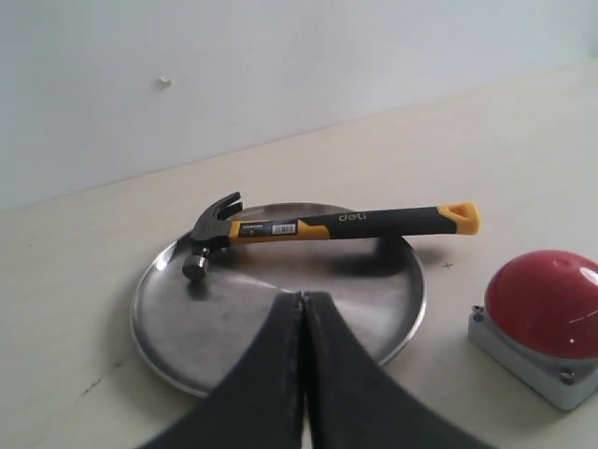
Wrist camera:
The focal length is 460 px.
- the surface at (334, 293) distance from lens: 41 cm
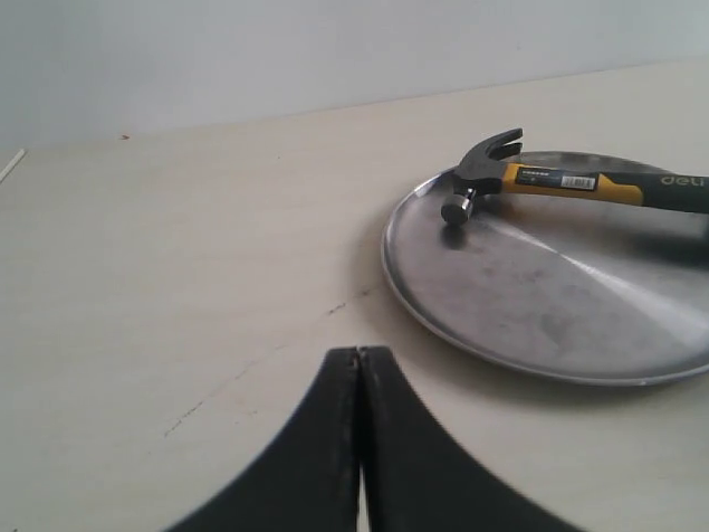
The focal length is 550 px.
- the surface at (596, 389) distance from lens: 31 cm
